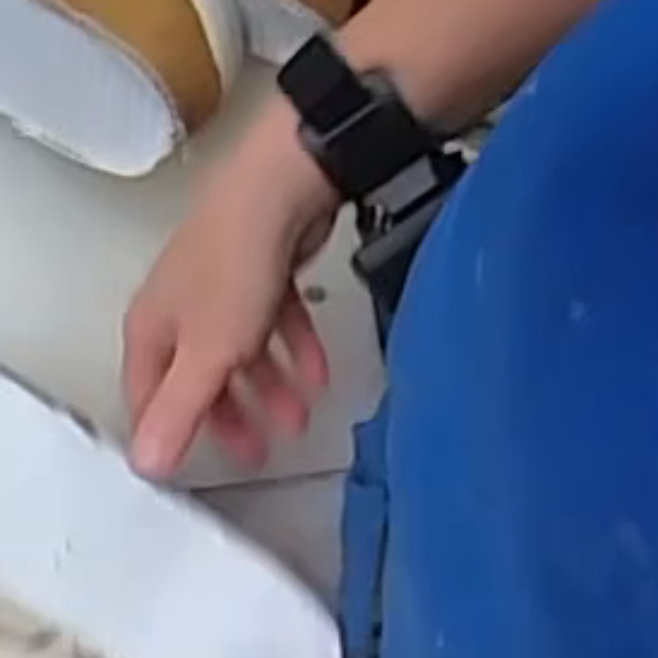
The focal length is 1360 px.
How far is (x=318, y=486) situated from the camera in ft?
1.819

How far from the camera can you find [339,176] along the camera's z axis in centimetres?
46.8

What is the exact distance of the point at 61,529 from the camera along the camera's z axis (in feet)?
1.629

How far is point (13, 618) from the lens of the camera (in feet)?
1.560

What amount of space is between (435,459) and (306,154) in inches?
7.03

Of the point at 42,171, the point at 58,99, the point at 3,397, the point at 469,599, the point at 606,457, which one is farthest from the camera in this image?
the point at 42,171

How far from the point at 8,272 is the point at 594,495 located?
1.468ft

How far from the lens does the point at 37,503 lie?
50.2 centimetres

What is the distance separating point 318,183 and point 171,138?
0.327ft

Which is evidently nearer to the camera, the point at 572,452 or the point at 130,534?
the point at 572,452

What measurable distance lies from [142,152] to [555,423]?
33.5cm

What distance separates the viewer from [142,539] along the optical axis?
48.2 centimetres

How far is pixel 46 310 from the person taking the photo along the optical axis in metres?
0.635

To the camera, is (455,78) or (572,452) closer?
(572,452)

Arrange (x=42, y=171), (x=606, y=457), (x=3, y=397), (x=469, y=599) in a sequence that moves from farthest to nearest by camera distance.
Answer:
(x=42, y=171)
(x=3, y=397)
(x=469, y=599)
(x=606, y=457)

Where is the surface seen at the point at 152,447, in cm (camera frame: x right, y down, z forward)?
(-6.2, 4.2, 47.6)

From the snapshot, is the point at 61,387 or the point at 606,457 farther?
the point at 61,387

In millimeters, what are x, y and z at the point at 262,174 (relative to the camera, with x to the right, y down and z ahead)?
(-22, -52, 465)

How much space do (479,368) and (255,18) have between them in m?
0.348

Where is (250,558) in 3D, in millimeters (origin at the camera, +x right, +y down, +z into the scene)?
(-27, 79, 465)

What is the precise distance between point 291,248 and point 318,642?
5.30 inches

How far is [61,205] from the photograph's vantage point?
63.2 cm

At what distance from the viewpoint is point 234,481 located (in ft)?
1.819
